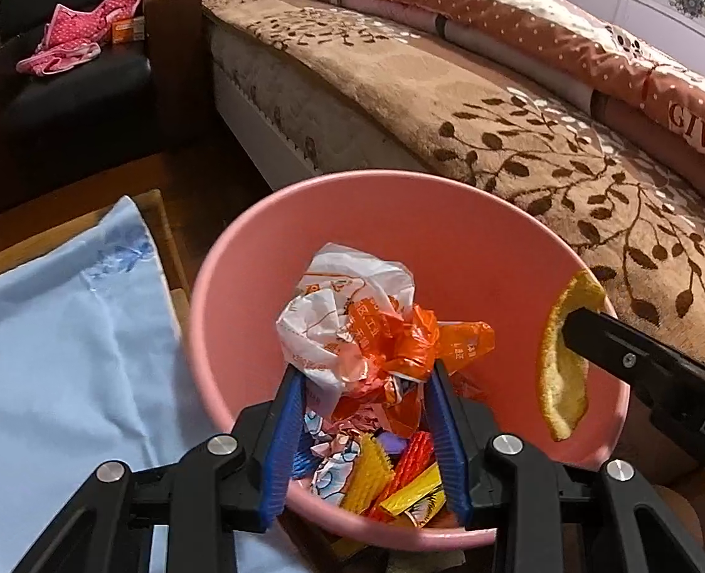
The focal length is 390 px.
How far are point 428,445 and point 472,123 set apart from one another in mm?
313

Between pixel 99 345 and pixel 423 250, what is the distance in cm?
22.2

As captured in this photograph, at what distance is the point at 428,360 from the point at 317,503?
5.9 cm

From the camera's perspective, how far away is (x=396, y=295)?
12.2cm

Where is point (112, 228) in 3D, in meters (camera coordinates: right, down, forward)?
(-0.150, -0.035, 0.206)

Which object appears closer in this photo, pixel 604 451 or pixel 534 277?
pixel 604 451

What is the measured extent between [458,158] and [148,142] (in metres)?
1.130

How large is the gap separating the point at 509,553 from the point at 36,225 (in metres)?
1.341

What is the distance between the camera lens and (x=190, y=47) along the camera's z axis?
947mm

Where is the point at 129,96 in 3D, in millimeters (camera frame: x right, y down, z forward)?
(-692, -573, 938)

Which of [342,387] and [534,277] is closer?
[342,387]

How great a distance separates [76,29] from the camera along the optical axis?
857 millimetres

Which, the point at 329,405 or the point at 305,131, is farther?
the point at 305,131

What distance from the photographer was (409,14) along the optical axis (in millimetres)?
629

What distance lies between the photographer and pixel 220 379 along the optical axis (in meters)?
0.145

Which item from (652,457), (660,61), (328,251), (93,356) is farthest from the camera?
(660,61)

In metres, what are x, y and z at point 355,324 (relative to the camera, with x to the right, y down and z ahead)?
(0.001, 0.011, 0.115)

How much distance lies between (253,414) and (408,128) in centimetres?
36.7

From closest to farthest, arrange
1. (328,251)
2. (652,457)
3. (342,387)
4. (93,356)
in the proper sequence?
(342,387)
(328,251)
(93,356)
(652,457)

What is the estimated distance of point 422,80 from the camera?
0.435m

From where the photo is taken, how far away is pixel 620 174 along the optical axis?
0.312m

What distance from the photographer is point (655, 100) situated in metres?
0.297

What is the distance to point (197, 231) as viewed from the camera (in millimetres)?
927
